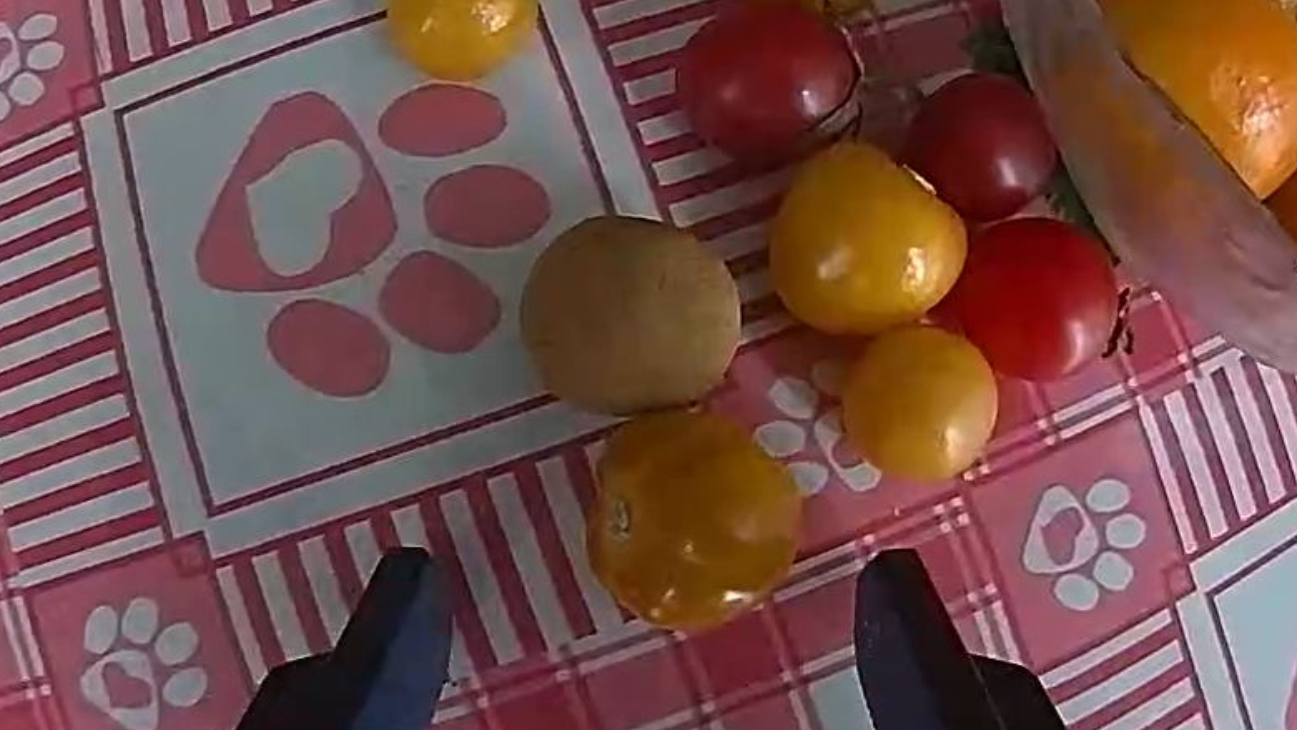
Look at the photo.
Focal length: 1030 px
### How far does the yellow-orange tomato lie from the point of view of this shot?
about 108 mm

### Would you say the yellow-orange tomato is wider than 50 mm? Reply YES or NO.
NO

